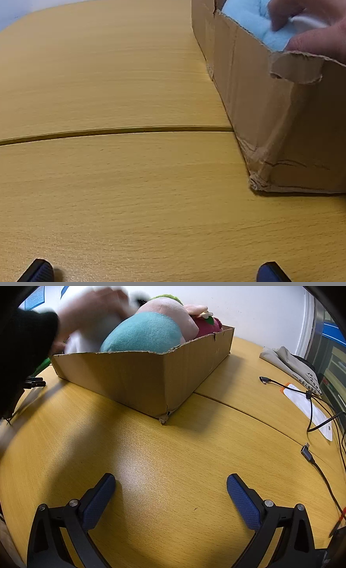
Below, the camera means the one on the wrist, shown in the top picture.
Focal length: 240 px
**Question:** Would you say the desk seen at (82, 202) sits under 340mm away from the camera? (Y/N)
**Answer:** Y

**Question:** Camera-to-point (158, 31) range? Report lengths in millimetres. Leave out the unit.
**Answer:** 401

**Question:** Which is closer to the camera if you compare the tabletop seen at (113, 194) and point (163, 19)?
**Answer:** tabletop seen at (113, 194)

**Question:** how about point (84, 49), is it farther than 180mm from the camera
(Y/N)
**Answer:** Y

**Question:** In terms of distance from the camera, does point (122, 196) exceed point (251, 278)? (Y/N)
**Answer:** Y

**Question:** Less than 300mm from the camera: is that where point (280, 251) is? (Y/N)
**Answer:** Y

